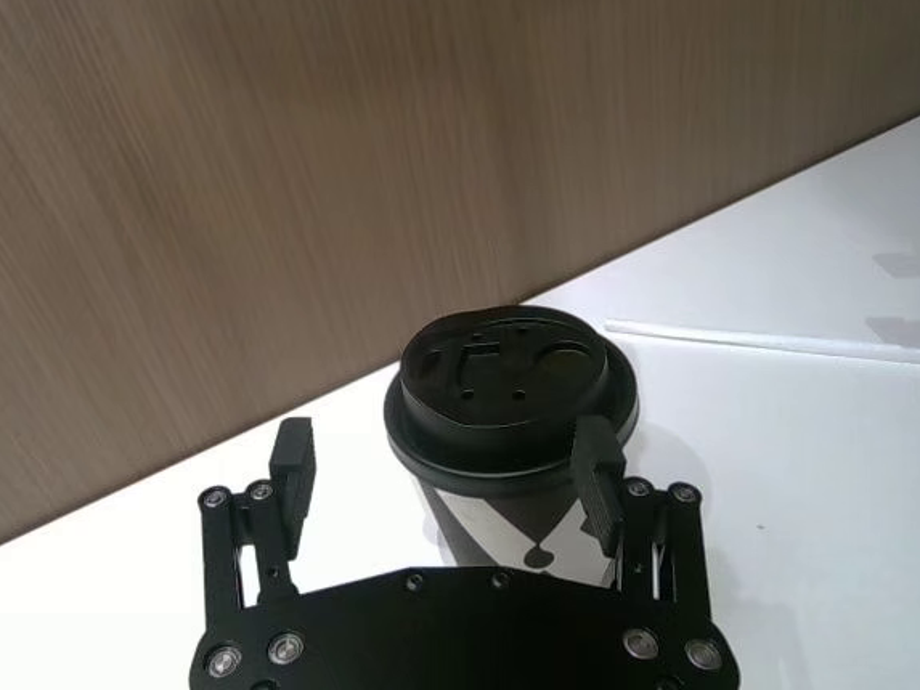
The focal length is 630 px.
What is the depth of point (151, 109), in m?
0.30
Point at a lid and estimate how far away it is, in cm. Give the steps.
Pixel: (488, 393)
Endpoints: (385, 418), (635, 381)
Apparent size = sqrt((635 - 385)**2 + (418 - 381)**2) = 253 px
Physical size ~ 8.0 cm
Depth = focal length * physical size / apparent size = 630 * 8.0 / 253 = 19.9 cm
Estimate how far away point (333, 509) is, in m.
0.33
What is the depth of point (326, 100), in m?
0.34
